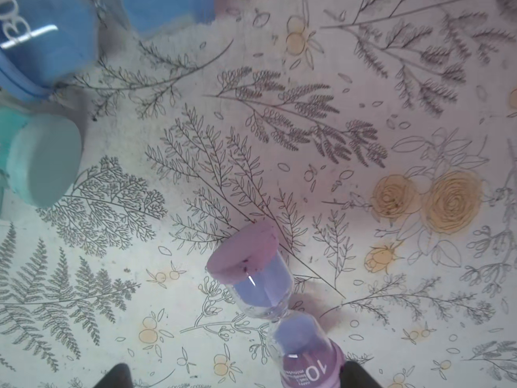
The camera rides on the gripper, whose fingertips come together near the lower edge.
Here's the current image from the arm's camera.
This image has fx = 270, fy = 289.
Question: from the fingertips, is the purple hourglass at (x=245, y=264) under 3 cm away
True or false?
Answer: False.

